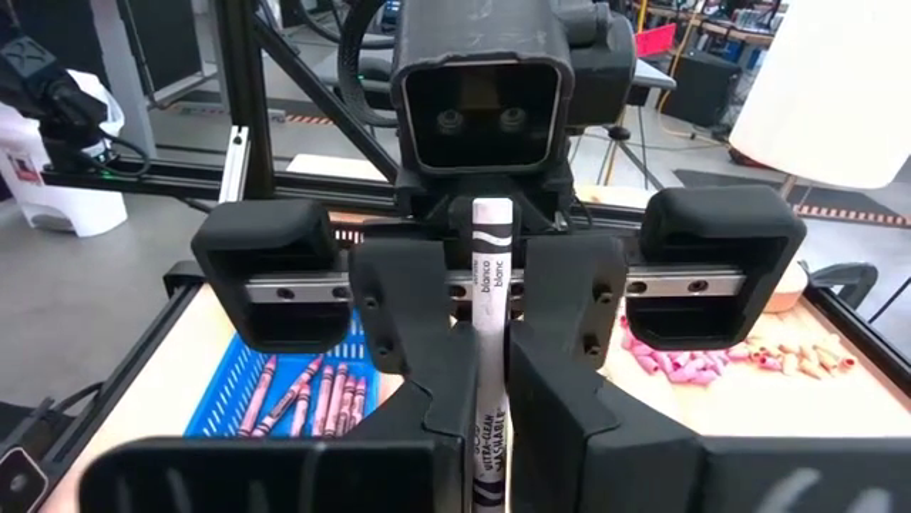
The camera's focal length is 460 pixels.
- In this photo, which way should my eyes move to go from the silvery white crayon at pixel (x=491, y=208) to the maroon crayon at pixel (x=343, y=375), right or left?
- Left
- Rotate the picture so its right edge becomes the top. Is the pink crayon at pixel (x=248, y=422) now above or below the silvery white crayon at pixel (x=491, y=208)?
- Below
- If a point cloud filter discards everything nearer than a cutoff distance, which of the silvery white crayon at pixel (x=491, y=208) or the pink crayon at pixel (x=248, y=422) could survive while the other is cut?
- The pink crayon
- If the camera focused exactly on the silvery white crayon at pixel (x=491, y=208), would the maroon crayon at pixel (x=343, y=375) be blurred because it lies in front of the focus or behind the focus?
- Behind the focus
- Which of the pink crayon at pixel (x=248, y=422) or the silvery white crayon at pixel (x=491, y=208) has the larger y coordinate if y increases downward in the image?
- The pink crayon
